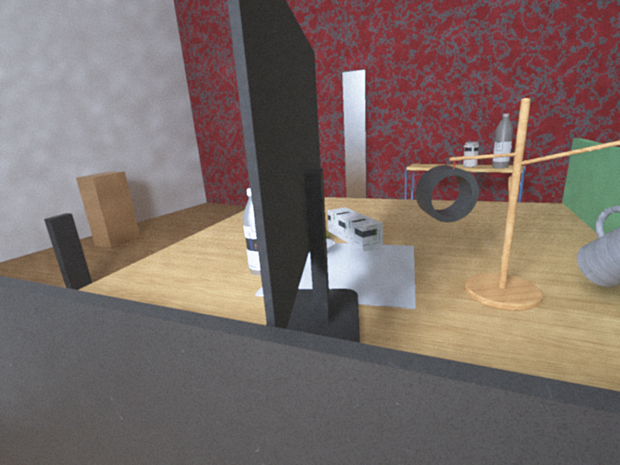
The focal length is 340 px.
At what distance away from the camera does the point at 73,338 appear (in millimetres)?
390

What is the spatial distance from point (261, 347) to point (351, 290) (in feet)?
1.514

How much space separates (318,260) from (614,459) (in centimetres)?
41.4

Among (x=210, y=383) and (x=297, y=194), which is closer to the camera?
(x=210, y=383)

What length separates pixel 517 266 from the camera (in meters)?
0.808

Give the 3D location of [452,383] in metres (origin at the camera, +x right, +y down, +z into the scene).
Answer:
(0.094, 0.100, 0.226)

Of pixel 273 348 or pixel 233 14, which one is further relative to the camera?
pixel 273 348

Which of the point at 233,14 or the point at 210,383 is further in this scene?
the point at 210,383

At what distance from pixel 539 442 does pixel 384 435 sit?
0.333ft

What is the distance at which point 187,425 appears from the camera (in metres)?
0.359

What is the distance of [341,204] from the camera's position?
58.62 inches

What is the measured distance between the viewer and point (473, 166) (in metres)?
2.149

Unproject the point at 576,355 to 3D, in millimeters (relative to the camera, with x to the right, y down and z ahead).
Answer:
(401, 185, 512)

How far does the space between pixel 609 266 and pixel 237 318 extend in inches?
24.21

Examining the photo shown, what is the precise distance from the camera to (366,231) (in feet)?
3.071

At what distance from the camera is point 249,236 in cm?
82.3

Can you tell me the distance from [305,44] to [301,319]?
0.492 meters

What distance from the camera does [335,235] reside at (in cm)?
109.1

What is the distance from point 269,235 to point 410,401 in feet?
0.558

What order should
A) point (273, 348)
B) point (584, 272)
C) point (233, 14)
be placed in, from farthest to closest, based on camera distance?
point (584, 272), point (273, 348), point (233, 14)

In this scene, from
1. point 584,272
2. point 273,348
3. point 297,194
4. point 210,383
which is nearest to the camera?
point 273,348

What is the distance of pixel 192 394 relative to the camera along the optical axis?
1.110 feet

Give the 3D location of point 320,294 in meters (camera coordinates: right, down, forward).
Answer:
(0.018, 0.108, 0.592)
